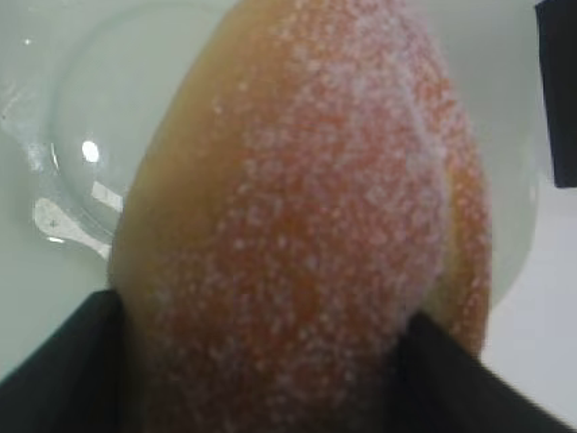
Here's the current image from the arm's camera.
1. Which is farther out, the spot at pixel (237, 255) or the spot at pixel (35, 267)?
The spot at pixel (35, 267) is deeper.
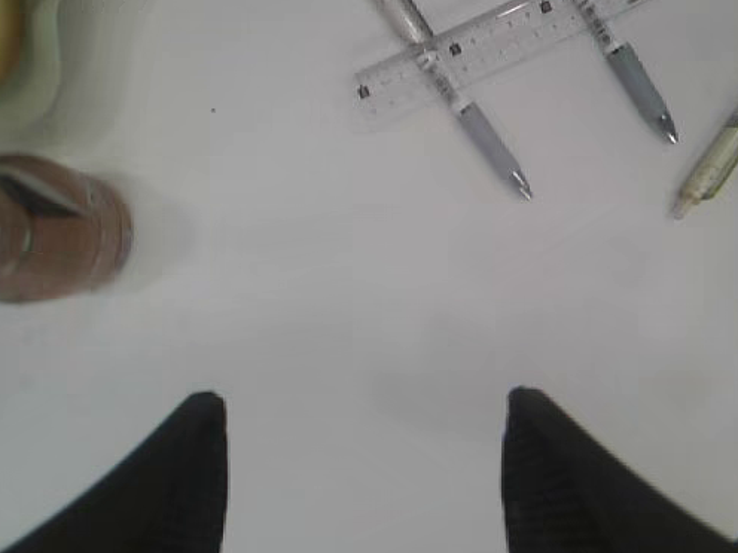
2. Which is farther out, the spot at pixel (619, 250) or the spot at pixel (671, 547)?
The spot at pixel (619, 250) is deeper.
